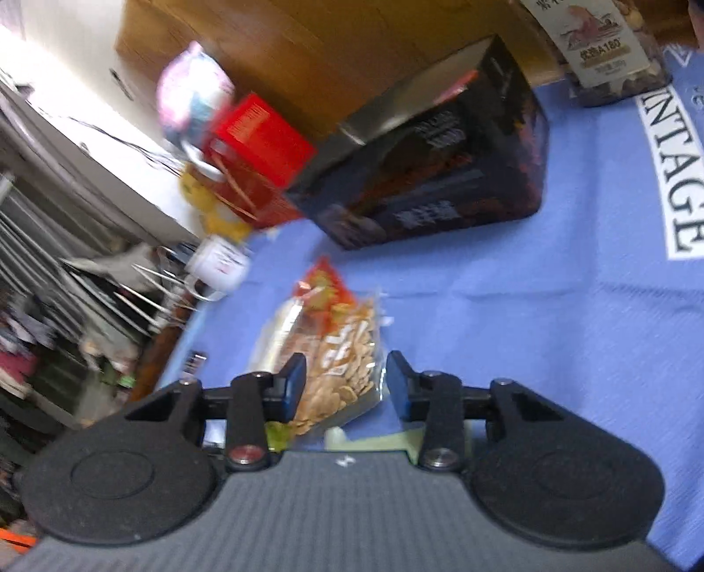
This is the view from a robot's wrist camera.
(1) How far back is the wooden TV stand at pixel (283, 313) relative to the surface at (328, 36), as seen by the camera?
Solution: This image doesn't seem to have a wooden TV stand in it.
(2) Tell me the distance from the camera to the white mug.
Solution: 0.548 m
